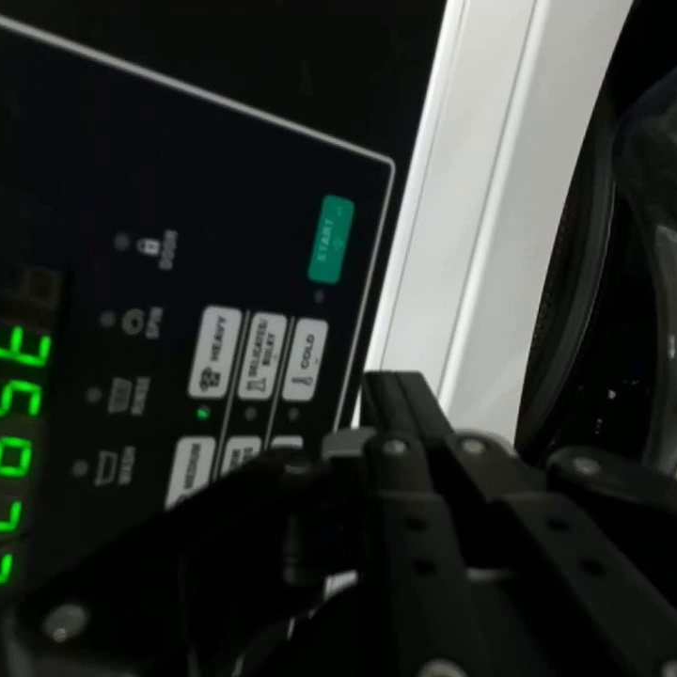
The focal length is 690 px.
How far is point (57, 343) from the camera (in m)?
0.149
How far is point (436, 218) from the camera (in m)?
0.214
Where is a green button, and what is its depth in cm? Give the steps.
Position in the image: (338, 205)
Edges: (321, 283), (340, 198)
Size in pixels = √((340 − 321)² + (283 − 198)²) = 87 px
Real size ≈ 2.4 cm
Distance = focal length × real size / size in pixels = 690 × 2.4 / 87 = 19.0 cm
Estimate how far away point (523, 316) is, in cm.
26.9
